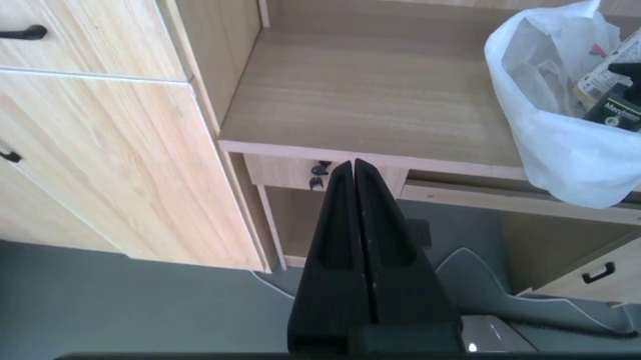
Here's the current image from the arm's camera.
Taking depth into account, what's the distance between the spot at pixel x=325, y=135 and the spot at pixel x=524, y=187?
(a) 591 millimeters
(b) 212 millimeters
(c) 354 millimeters
(c) 354 millimeters
what depth is the spot at pixel x=140, y=331 at
(a) 435 millimeters
(b) 967 millimeters
(c) 1443 millimeters
(d) 648 millimeters
(b) 967 millimeters
How far off is the spot at pixel x=524, y=187 from whoever took this picture?
(a) 321 millimeters
(b) 564 millimeters
(b) 564 millimeters
Please report the distance between the lens and the spot at pixel x=325, y=135.
(a) 857 millimeters
(b) 505 millimeters
(b) 505 millimeters
Can you tell me which is farther away, the spot at pixel x=218, y=300 or the spot at pixel x=359, y=143?
(a) the spot at pixel x=218, y=300
(b) the spot at pixel x=359, y=143
(a) the spot at pixel x=218, y=300
What's the distance to the spot at pixel x=251, y=131 from the camera position?
(a) 1111 millimeters
(b) 233 millimeters
(c) 509 millimeters
(d) 2429 millimeters
(c) 509 millimeters
If I'm looking through this camera, how far away is the spot at pixel x=308, y=157?
(a) 507 millimeters
(b) 1110 millimeters
(a) 507 millimeters
